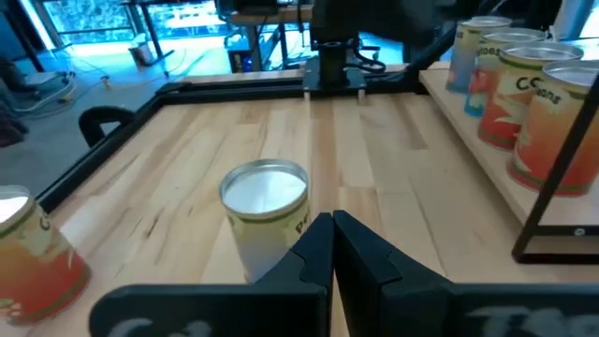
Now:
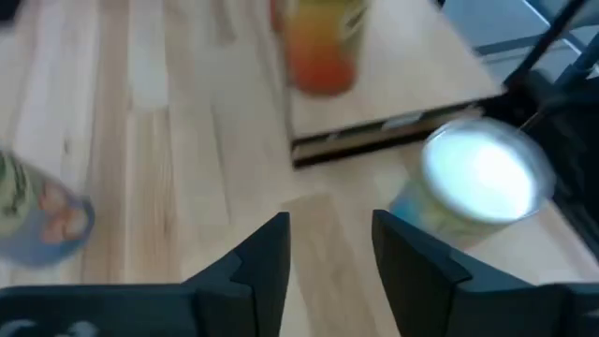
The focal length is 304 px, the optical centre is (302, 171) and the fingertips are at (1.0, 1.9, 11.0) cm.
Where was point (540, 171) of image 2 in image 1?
out of view
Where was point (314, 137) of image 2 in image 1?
[559, 228]
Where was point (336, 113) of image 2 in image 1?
[581, 211]
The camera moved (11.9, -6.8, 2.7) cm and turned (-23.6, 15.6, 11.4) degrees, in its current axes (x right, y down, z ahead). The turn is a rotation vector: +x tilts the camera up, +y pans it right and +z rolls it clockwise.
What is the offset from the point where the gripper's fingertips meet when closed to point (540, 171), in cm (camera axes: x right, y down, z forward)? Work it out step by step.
In image 1: out of view, so can't triangulate
Depth by eye ≈ 17.0 cm
Right of the camera ≈ 13.5 cm
Down from the camera ≈ 0.0 cm
Offset = (right, down, depth) - fingertips = (13.5, 0.0, 17.0) - (1.0, 1.9, 11.0) = (12.5, -1.9, 6.0) cm
Is that point where the fingertips would close? no
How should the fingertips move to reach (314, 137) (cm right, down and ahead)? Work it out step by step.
In image 1: (559, 228)
Lens distortion: small
With the camera's turn undone = (559, 228) rotated by (23.6, -15.6, -11.4) degrees = (441, 64)
Parallax in x = 441 - 314 = 127 px
Pixels from centre = 441 - 302 = 139 px
Depth = (focal length × move right - pixels from centre × move ahead) / parallax = (304 × 11.9 - 139 × 2.7) / 127 = (3617.6 - 375.3) / 127 = 3242.3 / 127 = 25.5 cm
Right of the camera = (x - centre x) × depth / focal length = (314 - 302) × 25.5 / 304 = 1.0 cm
Down from the camera = (y - centre y) × depth / focal length = (137 - 171) × 25.5 / 304 = -2.9 cm
Offset = (right, down, depth) - fingertips = (1.0, -2.9, 25.5) - (1.0, 1.9, 11.0) = (0.0, -4.8, 14.5) cm
Is that point where the fingertips would close? no
